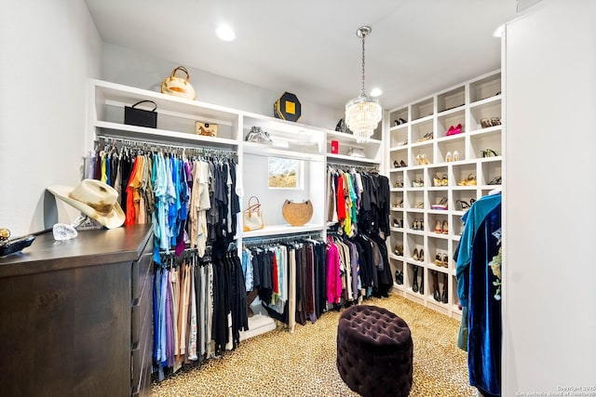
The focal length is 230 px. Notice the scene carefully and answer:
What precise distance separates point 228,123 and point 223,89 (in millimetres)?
380

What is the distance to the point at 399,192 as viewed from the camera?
3.50 metres

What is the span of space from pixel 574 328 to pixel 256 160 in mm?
2595

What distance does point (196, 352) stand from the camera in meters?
1.92

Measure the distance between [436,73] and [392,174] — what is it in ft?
4.70

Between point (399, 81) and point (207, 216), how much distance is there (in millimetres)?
2552

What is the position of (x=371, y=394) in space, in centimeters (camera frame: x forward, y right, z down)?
(150, 48, 130)

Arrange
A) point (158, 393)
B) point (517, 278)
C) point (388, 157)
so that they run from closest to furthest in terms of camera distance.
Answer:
point (517, 278)
point (158, 393)
point (388, 157)

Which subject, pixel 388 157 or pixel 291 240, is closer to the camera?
pixel 291 240

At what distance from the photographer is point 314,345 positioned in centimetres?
218

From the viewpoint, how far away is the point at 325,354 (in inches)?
80.7

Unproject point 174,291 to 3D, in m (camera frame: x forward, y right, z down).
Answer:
(1.88, -1.02, 0.77)

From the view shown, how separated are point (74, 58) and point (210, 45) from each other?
98 centimetres

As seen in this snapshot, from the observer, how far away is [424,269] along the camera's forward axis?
3006 millimetres

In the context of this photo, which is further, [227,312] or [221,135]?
[221,135]

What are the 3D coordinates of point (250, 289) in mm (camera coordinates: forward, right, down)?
(2207, -464, 884)

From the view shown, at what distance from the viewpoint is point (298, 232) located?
283 cm

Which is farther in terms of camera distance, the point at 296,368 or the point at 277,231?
the point at 277,231

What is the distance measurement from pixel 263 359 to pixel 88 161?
2.10 meters

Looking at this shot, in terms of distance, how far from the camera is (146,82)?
217cm

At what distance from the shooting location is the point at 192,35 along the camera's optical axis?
1881mm

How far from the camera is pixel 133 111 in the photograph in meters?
1.91

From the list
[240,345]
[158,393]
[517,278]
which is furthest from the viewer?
[240,345]
